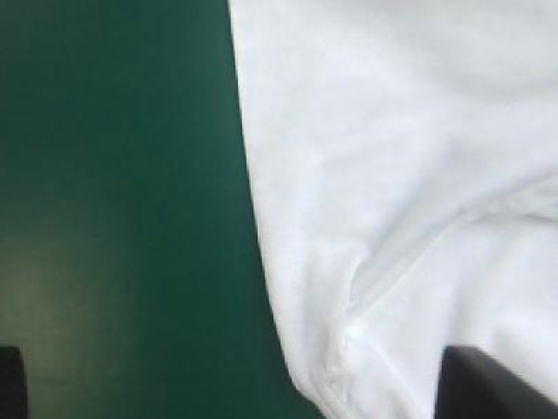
tcp to the cloth seen at (466, 118) along the approach axis, how far About 0.165 meters.
Is the cloth seen at (466, 118) on the gripper's right or left side? Right.
The cloth seen at (466, 118): how far above or below the gripper axis, as the wrist camera sees it? Up 0.010 meters.
